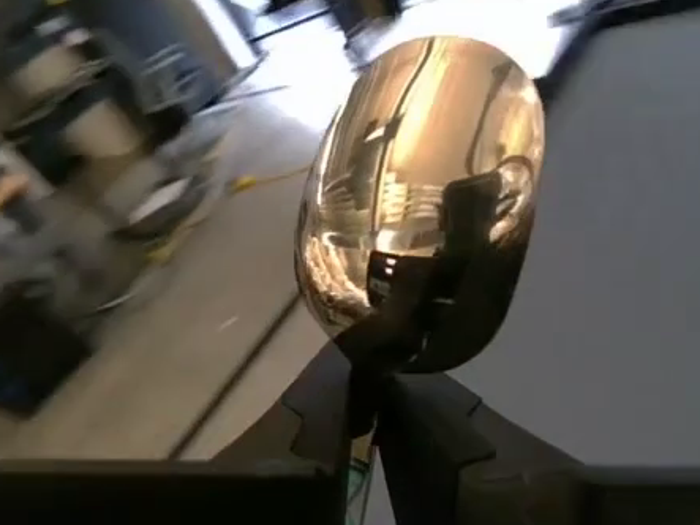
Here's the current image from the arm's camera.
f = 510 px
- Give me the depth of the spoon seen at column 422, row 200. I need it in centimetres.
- The spoon seen at column 422, row 200 is at a depth of 8 cm.
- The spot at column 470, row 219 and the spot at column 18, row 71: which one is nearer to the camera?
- Of the spot at column 470, row 219 and the spot at column 18, row 71, the camera is closer to the spot at column 470, row 219.
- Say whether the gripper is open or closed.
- Closed on an object
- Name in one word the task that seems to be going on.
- Holding
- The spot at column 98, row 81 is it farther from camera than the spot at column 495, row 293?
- Yes
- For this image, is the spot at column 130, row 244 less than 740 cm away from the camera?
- Yes
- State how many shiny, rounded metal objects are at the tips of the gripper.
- There is one shiny, rounded metal object at the gripper's tips.
